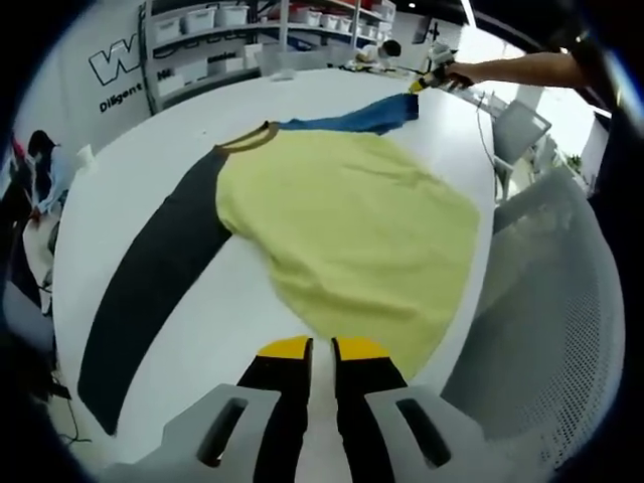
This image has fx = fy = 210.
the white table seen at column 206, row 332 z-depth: 15.3 centimetres
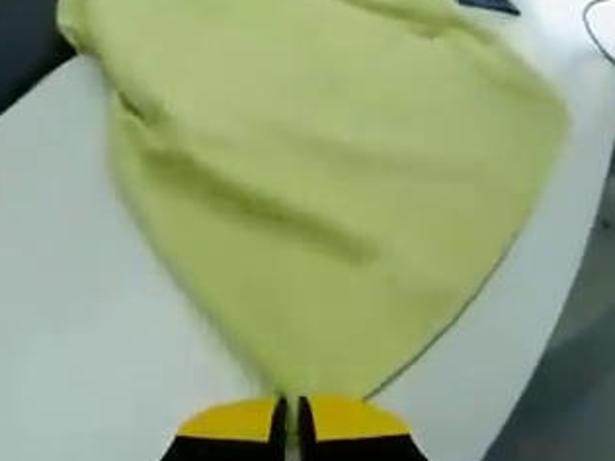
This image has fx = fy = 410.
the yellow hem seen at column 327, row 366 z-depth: 12.9 centimetres
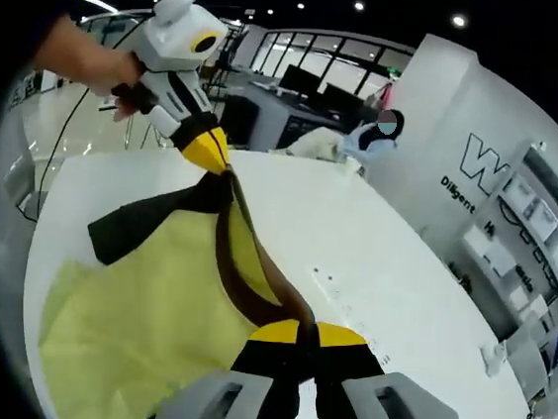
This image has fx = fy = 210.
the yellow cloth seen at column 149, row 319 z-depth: 19.4 centimetres
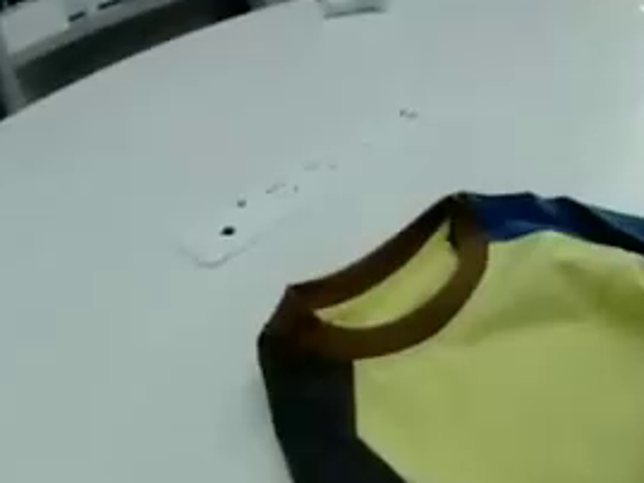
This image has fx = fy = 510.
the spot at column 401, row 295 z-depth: 28.1 centimetres
